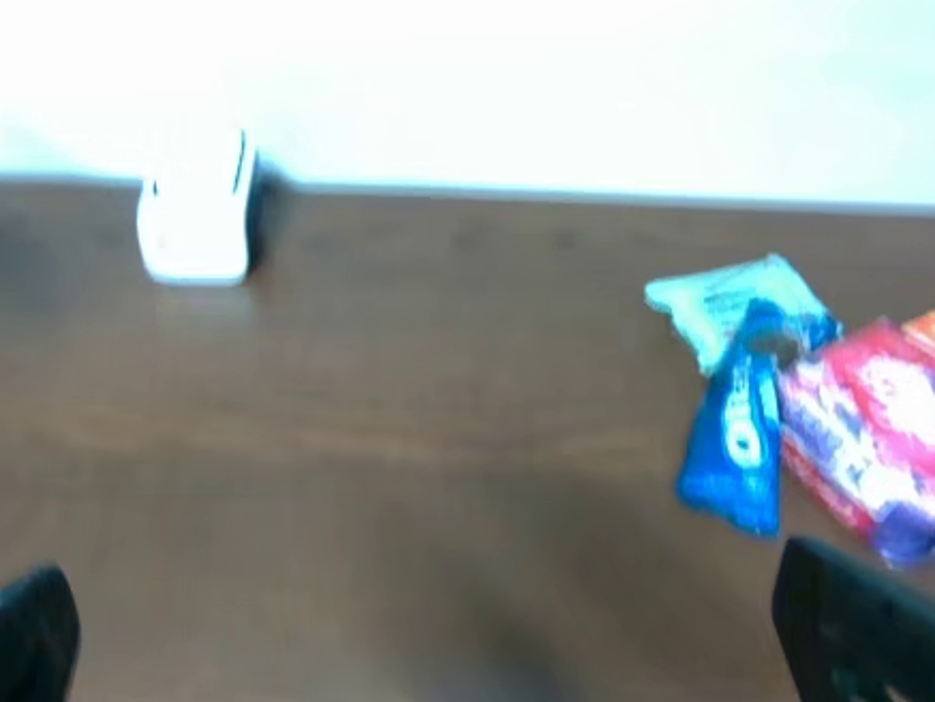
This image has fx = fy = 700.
The arm's lateral step to align the jaws with the blue Oreo biscuit wrapper seen at (728,476) is nineteen centimetres to the right.
